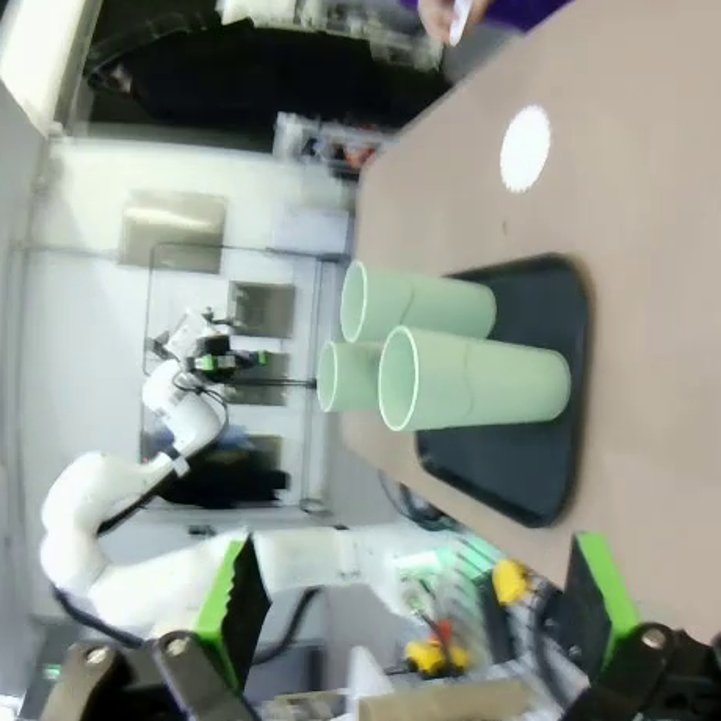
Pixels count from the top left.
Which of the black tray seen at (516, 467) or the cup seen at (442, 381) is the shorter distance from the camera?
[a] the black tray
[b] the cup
b
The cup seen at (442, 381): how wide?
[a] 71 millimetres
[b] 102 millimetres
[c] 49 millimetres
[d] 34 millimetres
a
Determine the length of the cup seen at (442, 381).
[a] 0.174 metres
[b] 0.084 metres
a
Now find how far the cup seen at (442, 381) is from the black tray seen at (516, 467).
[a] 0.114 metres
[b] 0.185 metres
b
